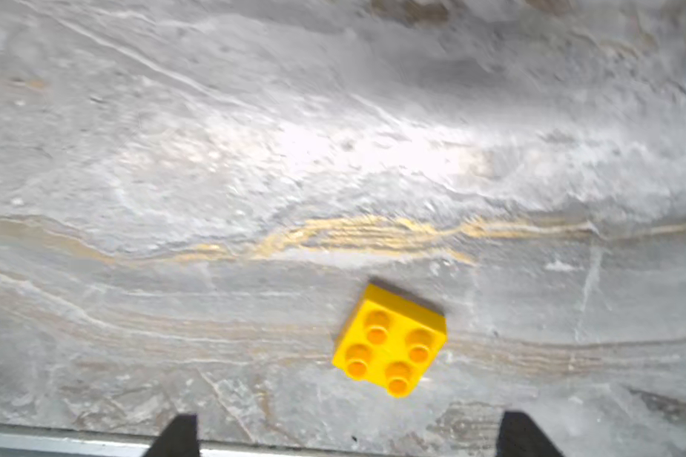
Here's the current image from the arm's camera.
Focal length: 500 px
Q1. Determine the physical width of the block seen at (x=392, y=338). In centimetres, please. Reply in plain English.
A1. Just about 3.2 centimeters.

